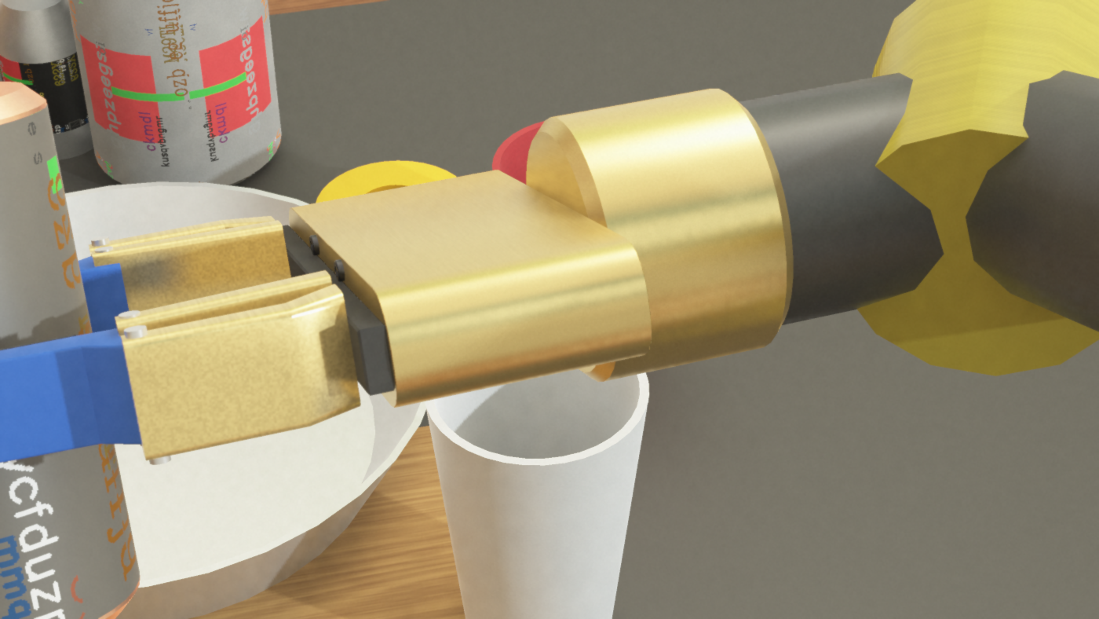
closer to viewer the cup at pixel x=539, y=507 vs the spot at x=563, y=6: The cup at pixel x=539, y=507
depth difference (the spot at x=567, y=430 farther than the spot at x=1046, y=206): 250 millimetres
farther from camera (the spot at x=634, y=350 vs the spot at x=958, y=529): The spot at x=958, y=529
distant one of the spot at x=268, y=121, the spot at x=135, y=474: The spot at x=268, y=121
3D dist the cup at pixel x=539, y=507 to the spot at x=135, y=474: 212 millimetres
